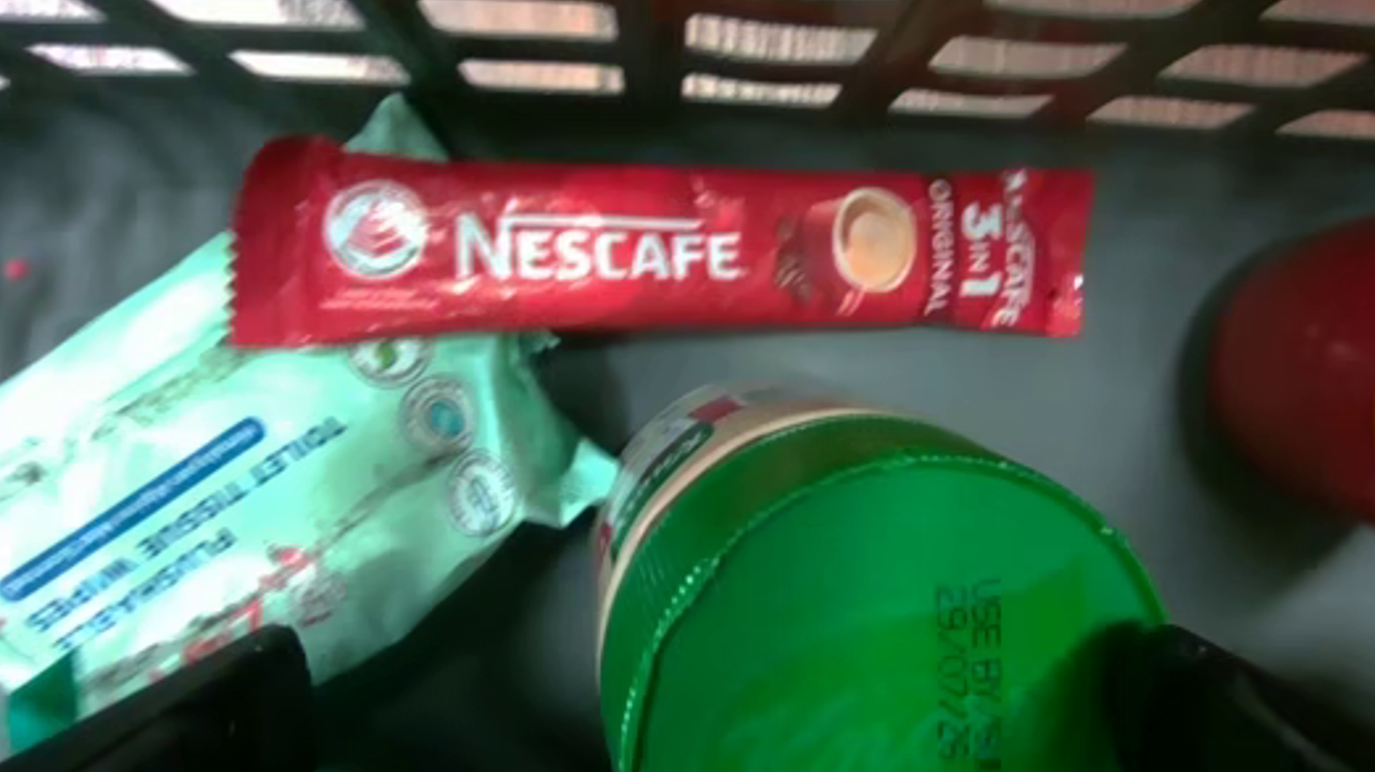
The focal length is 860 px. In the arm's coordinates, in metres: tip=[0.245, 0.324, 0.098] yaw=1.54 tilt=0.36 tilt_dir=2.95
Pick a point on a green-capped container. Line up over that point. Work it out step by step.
Green-capped container: pixel (865, 588)
Spot straight below the gripper: (720, 672)
Offset right in the image ~ 0.014 m
Offset up in the image ~ 0.011 m
Image right, in the arm's axes = (cos(yaw), sin(yaw)) = (cos(1.54), sin(1.54)) = (0.031, 1.000)
Image up, in the arm's axes = (-sin(yaw), cos(yaw)) = (-1.000, 0.031)
Move = offset right * image right + offset up * image up = 0.014 * (0.031, 1.000) + 0.011 * (-1.000, 0.031) = (-0.011, 0.014) m
New position = tip + move = (0.245, 0.324) + (-0.011, 0.014) = (0.234, 0.338) m
Length of the move = sqrt((-0.011)**2 + 0.014**2) = 0.018 m
Lined up before the move (within 0.02 m)? 0.018 < 0.02, so yes
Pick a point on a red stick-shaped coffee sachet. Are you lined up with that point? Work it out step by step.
Red stick-shaped coffee sachet: pixel (391, 246)
Spot straight below the gripper: (720, 672)
Offset right in the image ~ -0.050 m
Offset up in the image ~ 0.048 m
Image right, in the arm's axes = (cos(yaw), sin(yaw)) = (cos(1.54), sin(1.54)) = (0.031, 1.000)
Image up, in the arm's axes = (-sin(yaw), cos(yaw)) = (-1.000, 0.031)
Move = offset right * image right + offset up * image up = -0.050 * (0.031, 1.000) + 0.048 * (-1.000, 0.031) = (-0.050, -0.049) m
New position = tip + move = (0.245, 0.324) + (-0.050, -0.049) = (0.195, 0.275) m
Length of the move = sqrt((-0.050)**2 + (-0.049)**2) = 0.070 m
Lined up (within 0.02 m)? 0.070 >= 0.02, so no
